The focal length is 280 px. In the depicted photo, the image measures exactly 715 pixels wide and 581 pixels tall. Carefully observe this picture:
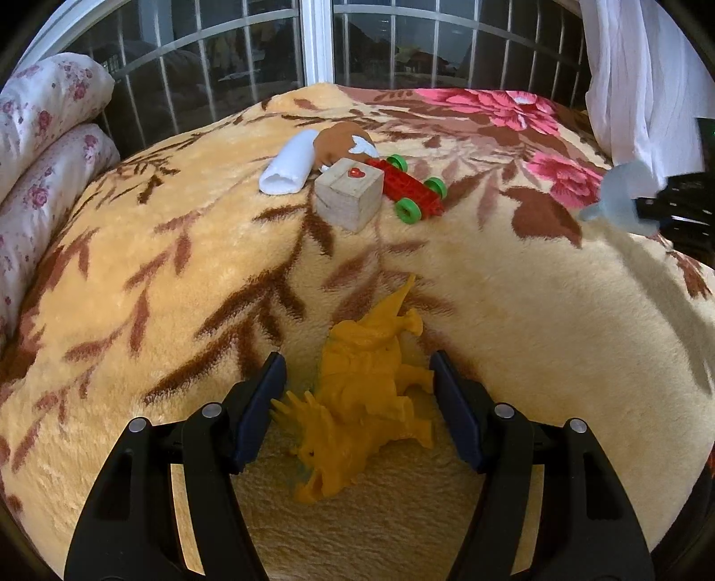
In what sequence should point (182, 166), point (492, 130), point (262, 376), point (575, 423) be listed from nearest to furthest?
point (575, 423) < point (262, 376) < point (182, 166) < point (492, 130)

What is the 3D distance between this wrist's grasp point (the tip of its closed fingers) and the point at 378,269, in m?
0.06

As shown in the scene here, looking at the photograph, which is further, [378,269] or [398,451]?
[378,269]

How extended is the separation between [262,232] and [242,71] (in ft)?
1.84

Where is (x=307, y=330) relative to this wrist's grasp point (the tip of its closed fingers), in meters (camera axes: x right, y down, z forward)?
(-0.025, -0.015, 0.001)

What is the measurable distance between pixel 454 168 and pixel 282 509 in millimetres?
292

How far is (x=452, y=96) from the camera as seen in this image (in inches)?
17.43

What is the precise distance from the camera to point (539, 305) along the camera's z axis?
141mm

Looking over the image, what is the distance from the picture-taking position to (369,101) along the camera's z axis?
1.331ft

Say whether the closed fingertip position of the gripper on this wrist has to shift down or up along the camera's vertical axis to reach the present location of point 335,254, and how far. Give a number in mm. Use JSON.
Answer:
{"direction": "up", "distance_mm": 57}

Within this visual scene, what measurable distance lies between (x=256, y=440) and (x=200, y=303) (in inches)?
3.88

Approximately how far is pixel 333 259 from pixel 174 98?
2.167 ft

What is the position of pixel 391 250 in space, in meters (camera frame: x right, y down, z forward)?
(0.021, -0.026, 0.175)

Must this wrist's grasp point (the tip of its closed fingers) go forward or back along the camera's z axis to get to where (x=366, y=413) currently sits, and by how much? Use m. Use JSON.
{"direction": "back", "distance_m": 0.043}

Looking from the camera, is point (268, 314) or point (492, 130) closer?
point (268, 314)

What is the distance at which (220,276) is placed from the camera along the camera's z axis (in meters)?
0.15

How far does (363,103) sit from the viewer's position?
394 mm

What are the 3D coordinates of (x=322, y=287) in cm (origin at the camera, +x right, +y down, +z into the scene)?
(-2.0, -0.2, 15.2)

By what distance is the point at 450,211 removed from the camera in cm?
20.3

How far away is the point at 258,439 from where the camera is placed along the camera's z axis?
3.01 inches

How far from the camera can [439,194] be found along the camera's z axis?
0.19 m

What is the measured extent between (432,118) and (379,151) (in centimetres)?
18.0

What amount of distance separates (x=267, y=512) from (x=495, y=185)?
0.30 metres

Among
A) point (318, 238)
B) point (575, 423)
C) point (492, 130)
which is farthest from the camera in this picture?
point (492, 130)

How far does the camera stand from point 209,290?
148mm

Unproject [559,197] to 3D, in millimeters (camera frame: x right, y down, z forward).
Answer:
(221, -103, 233)

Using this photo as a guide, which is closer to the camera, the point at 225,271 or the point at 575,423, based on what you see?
the point at 575,423
